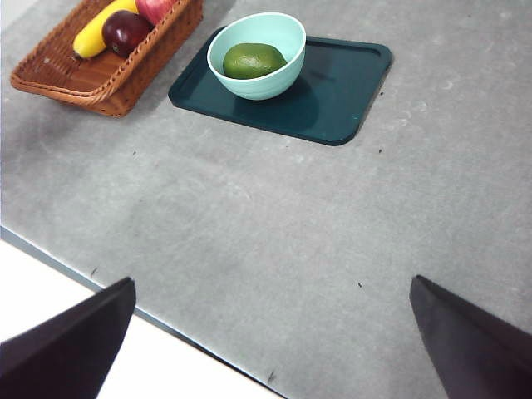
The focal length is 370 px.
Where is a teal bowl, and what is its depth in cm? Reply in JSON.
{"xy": [274, 86], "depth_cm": 43.1}
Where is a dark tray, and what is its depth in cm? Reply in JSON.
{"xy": [349, 92], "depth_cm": 44.9}
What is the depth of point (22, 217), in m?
0.459
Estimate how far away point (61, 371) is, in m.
0.087
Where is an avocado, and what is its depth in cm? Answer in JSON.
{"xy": [255, 61], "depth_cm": 44.2}
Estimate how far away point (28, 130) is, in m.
0.547
